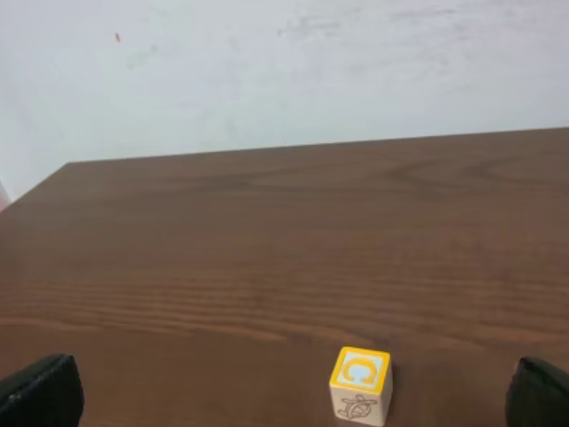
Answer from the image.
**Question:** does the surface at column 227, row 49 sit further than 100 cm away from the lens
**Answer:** No

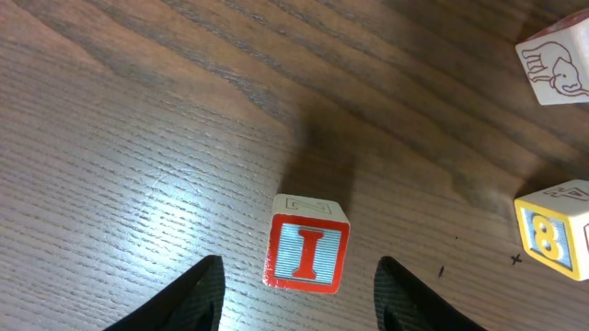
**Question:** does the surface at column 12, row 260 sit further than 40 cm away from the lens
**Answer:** No

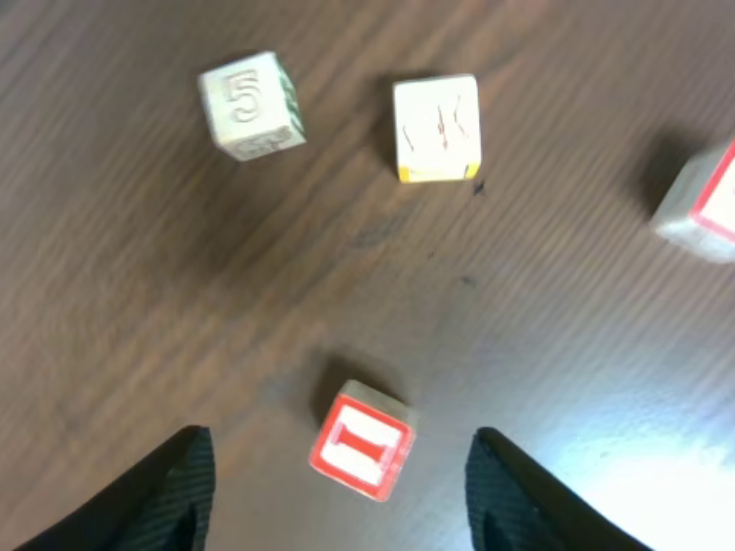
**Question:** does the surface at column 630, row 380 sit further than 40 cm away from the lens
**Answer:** No

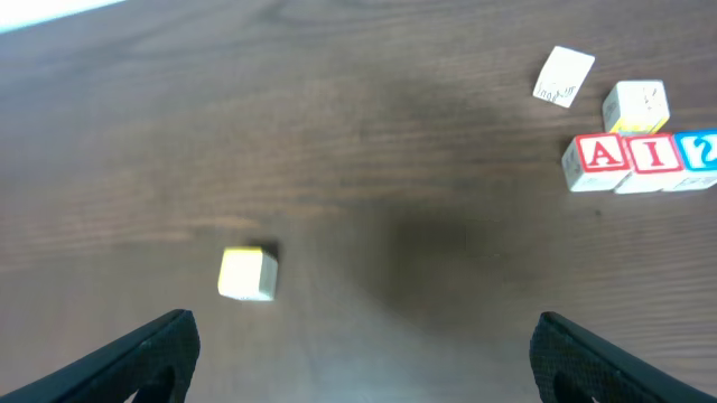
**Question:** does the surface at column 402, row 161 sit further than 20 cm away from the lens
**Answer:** Yes

